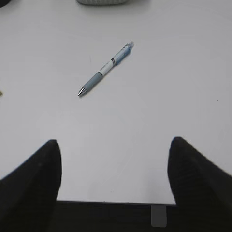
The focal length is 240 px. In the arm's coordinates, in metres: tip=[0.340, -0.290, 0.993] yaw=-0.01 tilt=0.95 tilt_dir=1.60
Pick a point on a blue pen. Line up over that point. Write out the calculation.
Blue pen: at (106, 68)
Going straight down, the gripper lands at: (122, 209)
Error right in the image: about -0.021 m
Error up in the image: about 0.217 m
Image right, in the arm's axes = (cos(yaw), sin(yaw)) = (cos(-0.01), sin(-0.01)) = (1.000, -0.010)
Image up, in the arm's axes = (-sin(yaw), cos(yaw)) = (0.010, 1.000)
Move = error right * image right + error up * image up = -0.021 * (1.000, -0.010) + 0.217 * (0.010, 1.000) = (-0.019, 0.217) m
Target = tip + move = (0.340, -0.290) + (-0.019, 0.217) = (0.321, -0.073) m
Length of the move = sqrt((-0.019)^2 + 0.217^2) = 0.218 m
Lined up already (within 0.02 m)? 0.218 >= 0.02, so no
